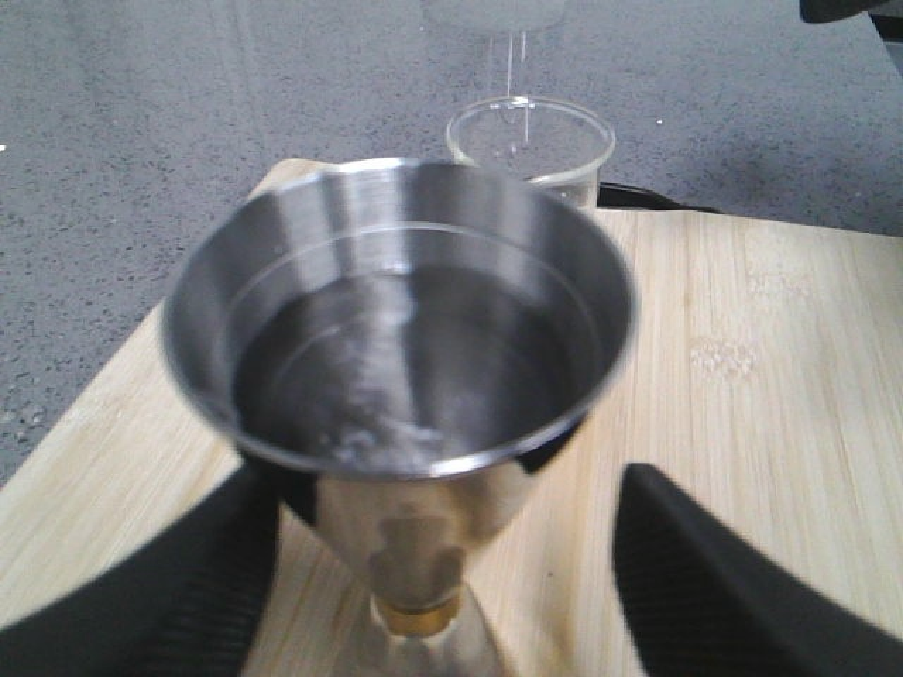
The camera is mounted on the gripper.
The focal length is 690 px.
<question>What is the distance that the fingertips are from the jigger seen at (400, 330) in millimeters? A rough figure will do. Leave out the unit.</question>
<answer>33</answer>
<question>The cutting board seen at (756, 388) — left of the gripper or not?</question>
<answer>no</answer>
<question>How far does the TCP still need to travel forward to reach the level of the cutting board in millimeters? A rough figure will do. Leave out the unit.</question>
<answer>92</answer>
